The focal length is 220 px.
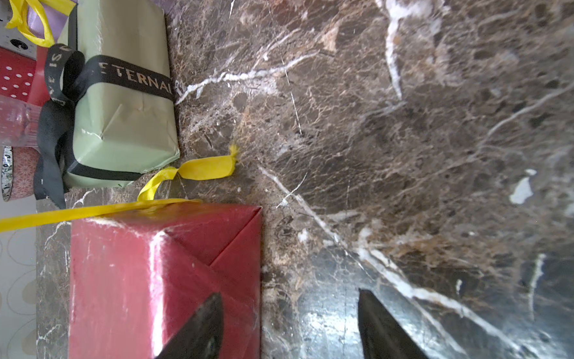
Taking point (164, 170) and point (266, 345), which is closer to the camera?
point (266, 345)

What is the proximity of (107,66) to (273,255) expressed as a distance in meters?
0.20

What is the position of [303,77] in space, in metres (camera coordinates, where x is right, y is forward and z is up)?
(0.012, 0.155, 0.068)

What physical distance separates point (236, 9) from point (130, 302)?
220 millimetres

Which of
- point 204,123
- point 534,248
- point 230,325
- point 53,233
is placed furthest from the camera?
point 53,233

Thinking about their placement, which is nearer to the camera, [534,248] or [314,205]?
[534,248]

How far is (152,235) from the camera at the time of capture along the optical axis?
10.7cm

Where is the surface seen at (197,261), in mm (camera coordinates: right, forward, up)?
(-48, 117, -41)

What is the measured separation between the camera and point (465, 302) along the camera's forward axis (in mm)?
104

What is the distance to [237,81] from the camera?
0.623 feet

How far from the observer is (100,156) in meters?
0.19

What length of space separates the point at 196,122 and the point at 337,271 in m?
0.18

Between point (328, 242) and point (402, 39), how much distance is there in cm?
12.0

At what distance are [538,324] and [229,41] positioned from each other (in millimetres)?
259

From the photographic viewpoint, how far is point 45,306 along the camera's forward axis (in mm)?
476

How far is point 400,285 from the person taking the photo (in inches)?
4.69

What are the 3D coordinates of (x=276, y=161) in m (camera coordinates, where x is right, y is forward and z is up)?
(-0.008, 0.165, 0.013)

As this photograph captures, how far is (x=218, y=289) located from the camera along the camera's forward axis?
0.13 m

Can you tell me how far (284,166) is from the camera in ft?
0.53

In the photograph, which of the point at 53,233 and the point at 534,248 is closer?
the point at 534,248

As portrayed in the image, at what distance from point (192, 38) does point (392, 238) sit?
0.25 m

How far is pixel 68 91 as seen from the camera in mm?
191

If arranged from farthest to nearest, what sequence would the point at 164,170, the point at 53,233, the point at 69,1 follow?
1. the point at 53,233
2. the point at 69,1
3. the point at 164,170
